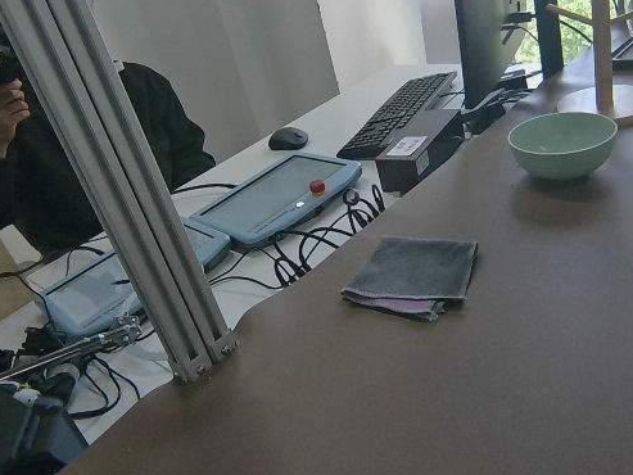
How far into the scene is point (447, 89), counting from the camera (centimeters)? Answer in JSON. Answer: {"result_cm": 140.4}
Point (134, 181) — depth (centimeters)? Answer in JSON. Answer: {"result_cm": 53.0}
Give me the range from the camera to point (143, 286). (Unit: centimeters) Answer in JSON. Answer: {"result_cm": 56.5}
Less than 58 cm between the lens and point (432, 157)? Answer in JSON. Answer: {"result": false}
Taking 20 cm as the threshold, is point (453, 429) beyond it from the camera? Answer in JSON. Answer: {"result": true}
